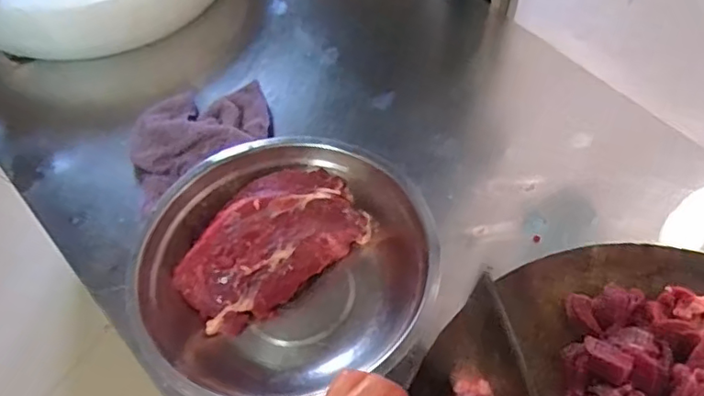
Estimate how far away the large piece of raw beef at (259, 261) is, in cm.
55.1
